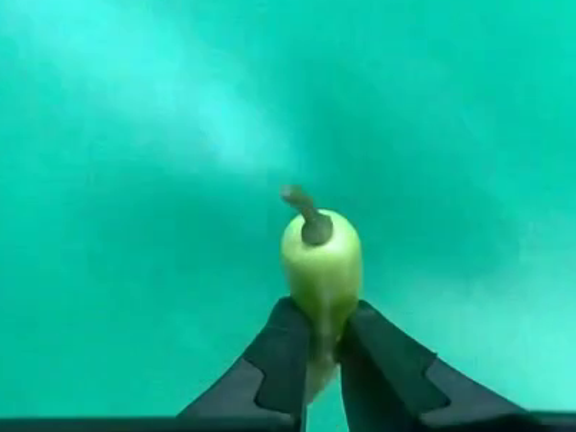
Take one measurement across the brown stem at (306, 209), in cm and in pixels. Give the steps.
Real span ≈ 1.4 cm
Opposite edges: (294, 184), (323, 243)
Apparent span = √((323 - 294)² + (243 - 184)²) = 66 px
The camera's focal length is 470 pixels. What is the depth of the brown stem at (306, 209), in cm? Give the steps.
Distance from the camera = focal length · real span / apparent span = 470 · 1.4 / 66 = 10.0 cm
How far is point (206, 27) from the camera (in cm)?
12.1
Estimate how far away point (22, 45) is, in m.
0.124
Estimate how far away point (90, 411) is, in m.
0.156
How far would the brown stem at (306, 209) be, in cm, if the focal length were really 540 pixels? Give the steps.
Distance from the camera = focal length · real span / apparent span = 540 · 1.4 / 66 = 11.5 cm
